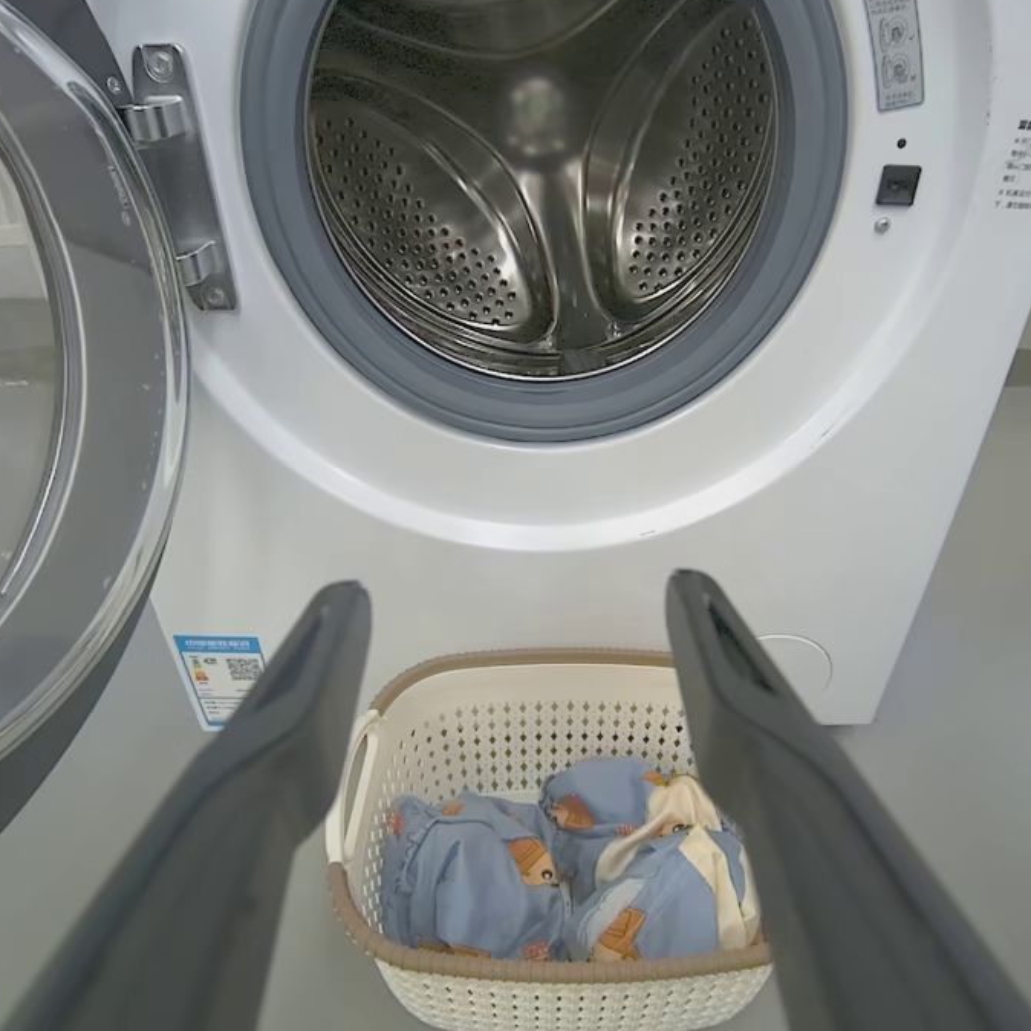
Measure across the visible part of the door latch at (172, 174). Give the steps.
True size ≈ 13.6 cm
Endpoints: (142, 46), (204, 310)
Size in pixels = √((204 − 142)² + (310 − 46)²) = 271 px
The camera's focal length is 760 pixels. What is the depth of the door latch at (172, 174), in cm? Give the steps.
Depth = focal length × true size ÷ size in pixels = 760 × 13.6 ÷ 271 = 38.1 cm
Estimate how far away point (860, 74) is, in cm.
38.2
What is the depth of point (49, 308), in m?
0.300
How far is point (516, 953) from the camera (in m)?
0.433
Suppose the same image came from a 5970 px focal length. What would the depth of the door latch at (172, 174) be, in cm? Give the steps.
Depth = focal length × true size ÷ size in pixels = 5970 × 13.6 ÷ 271 = 299.6 cm
